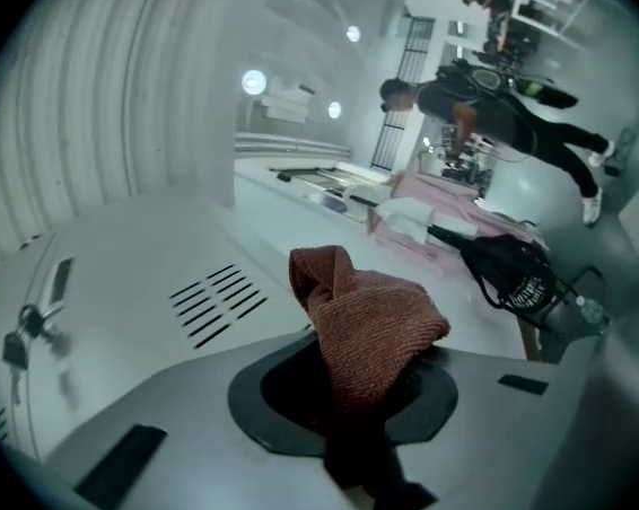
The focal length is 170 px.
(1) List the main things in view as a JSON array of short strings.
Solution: ["brown cloth", "keys", "metal cabinet with vent slots", "person in dark clothes", "black chair", "table with a pink cover", "ceiling lights", "plastic bottle"]
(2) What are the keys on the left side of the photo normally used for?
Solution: They are normally used for locking and unlocking something.
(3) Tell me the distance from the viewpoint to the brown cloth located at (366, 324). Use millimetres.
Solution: Roughly 72mm
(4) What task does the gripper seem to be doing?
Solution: It seems to be picking up or moving a piece of cloth.
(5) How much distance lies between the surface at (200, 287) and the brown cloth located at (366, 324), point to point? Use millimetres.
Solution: Roughly 131mm
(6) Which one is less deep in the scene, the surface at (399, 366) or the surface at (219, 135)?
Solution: The surface at (399, 366)
